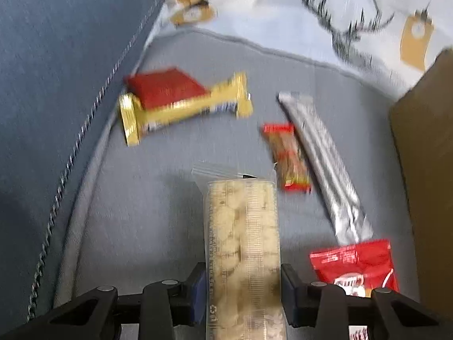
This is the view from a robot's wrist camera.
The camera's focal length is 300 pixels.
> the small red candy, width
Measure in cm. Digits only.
2.9
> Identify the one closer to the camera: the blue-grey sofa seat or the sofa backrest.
sofa backrest
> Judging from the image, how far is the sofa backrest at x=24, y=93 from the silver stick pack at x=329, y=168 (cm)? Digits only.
24.1
